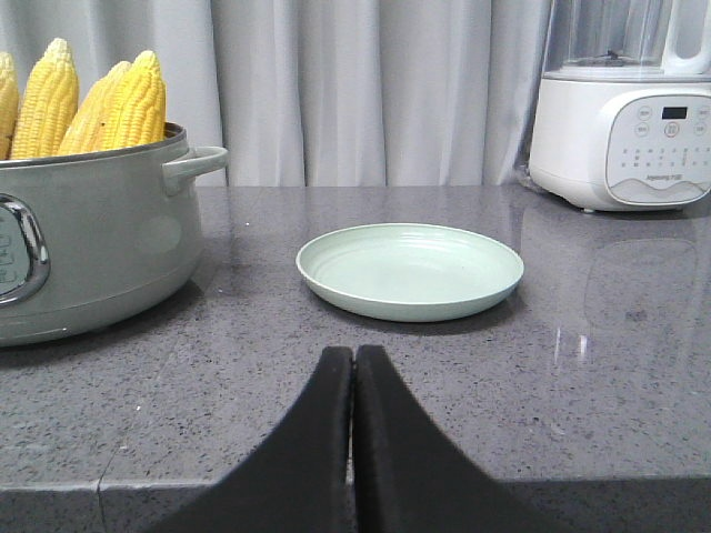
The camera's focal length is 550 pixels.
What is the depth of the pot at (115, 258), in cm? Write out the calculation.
Real size ≈ 12.0 cm
Edge pixels: (91, 153), (128, 316)
Apparent size = √((128 - 91)² + (316 - 153)²) = 167 px
Distance from the camera = focal length · real size / apparent size = 550 · 12.0 / 167 = 39.5 cm
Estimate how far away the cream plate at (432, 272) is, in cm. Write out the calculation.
Real size ≈ 18.8 cm
Edge pixels: (301, 272), (522, 272)
Apparent size = 522 - 301 = 221 px
Distance from the camera = focal length · real size / apparent size = 550 · 18.8 / 221 = 46.8 cm
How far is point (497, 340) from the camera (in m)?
0.410
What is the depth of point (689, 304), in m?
0.470
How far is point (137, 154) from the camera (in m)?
0.389
